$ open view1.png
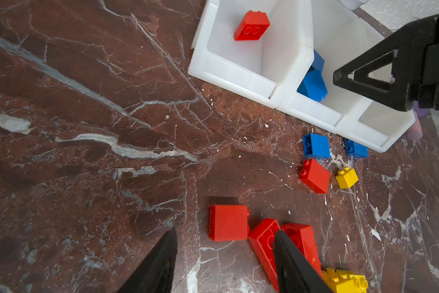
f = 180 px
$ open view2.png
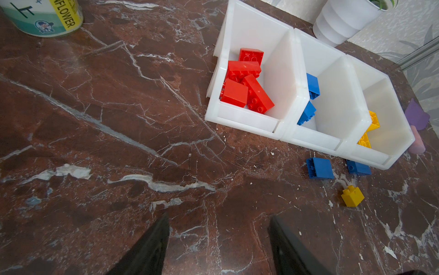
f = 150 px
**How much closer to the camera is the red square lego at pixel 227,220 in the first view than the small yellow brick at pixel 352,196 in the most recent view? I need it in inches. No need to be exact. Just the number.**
3

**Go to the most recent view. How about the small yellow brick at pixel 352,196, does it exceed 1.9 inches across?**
no

